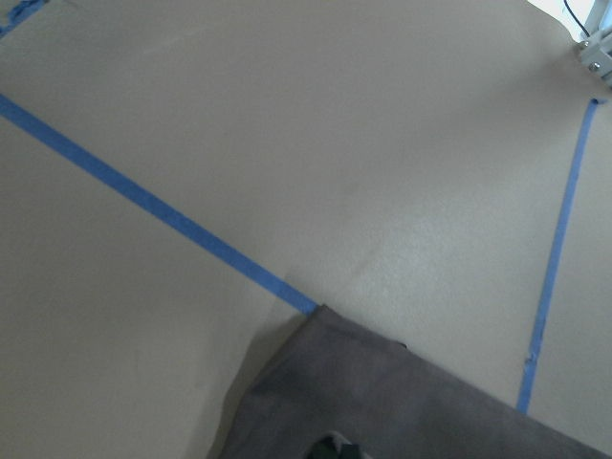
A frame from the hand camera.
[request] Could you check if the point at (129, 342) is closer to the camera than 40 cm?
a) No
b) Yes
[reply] b)
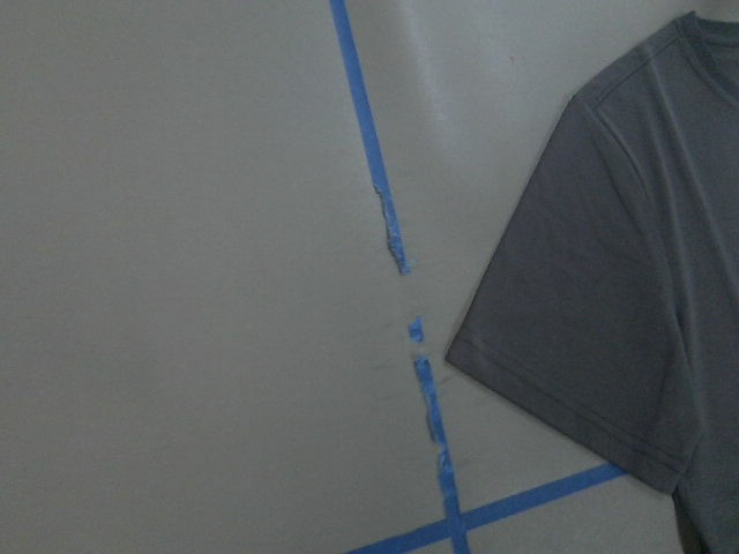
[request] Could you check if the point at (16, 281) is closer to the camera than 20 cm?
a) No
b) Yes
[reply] a)
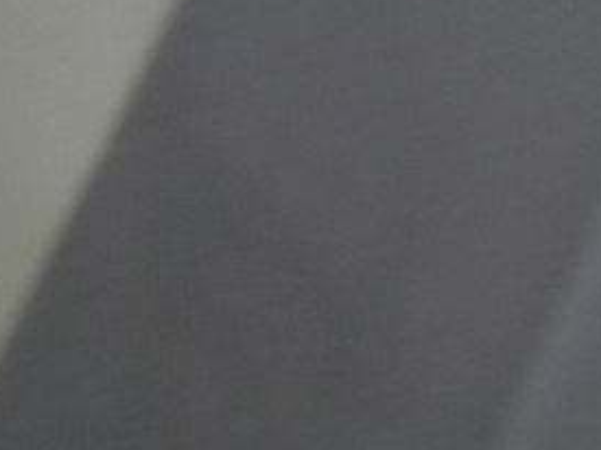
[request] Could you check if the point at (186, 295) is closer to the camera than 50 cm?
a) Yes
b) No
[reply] a)
